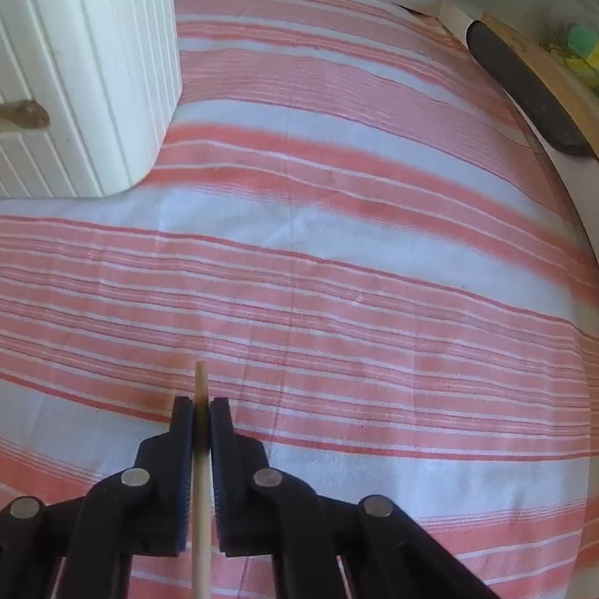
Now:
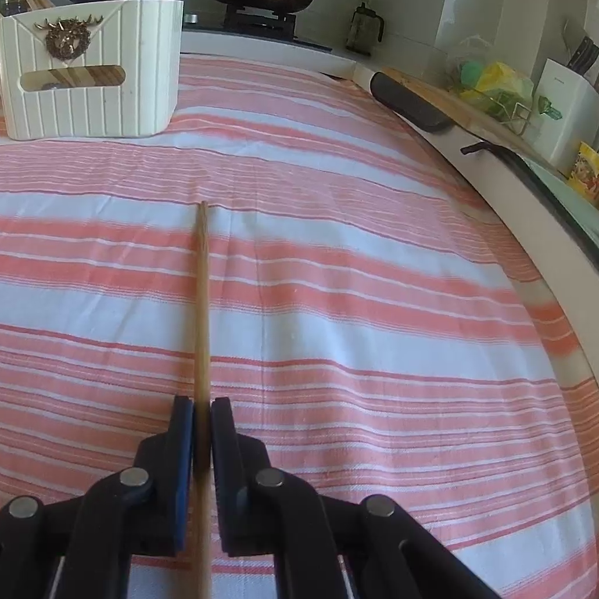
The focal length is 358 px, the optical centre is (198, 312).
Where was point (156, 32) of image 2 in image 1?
[80, 18]
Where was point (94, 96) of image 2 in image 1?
[15, 149]
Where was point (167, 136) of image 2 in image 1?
[151, 195]
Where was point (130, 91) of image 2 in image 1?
[65, 136]
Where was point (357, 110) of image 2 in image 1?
[453, 80]
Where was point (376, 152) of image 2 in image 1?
[491, 198]
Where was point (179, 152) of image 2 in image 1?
[164, 248]
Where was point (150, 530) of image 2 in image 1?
on the gripper
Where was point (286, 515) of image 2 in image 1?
on the gripper
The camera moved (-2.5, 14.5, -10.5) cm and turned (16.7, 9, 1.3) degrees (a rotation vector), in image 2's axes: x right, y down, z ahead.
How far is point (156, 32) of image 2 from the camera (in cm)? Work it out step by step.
In image 1: (80, 18)
Lens distortion: too large to triangulate
Depth by eye ≈ 21.1 cm
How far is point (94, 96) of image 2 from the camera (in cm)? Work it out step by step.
In image 1: (15, 149)
Lens distortion: too large to triangulate
Depth by eye ≈ 24.8 cm
